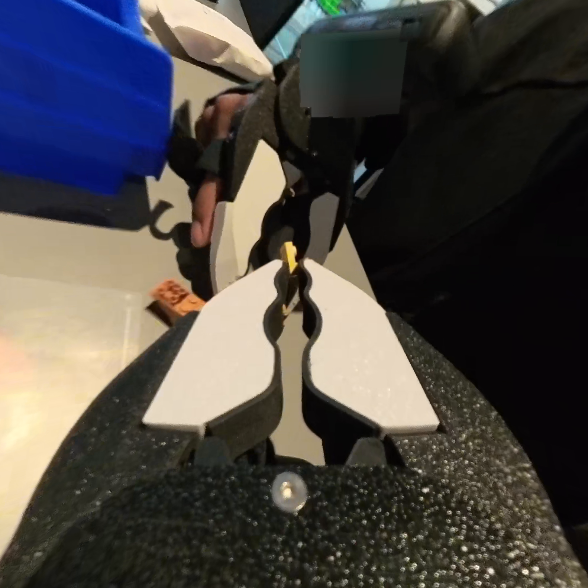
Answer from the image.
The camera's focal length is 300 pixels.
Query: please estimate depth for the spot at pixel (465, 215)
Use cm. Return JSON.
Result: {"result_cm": 28.1}
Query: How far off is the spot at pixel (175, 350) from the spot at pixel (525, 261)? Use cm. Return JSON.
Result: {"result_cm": 28.7}
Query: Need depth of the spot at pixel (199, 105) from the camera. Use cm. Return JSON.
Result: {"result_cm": 32.6}
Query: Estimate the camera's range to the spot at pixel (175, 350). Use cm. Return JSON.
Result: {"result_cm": 8.0}
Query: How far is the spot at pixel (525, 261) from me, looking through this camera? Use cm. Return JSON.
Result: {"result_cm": 25.1}
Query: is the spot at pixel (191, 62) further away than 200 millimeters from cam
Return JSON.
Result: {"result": true}
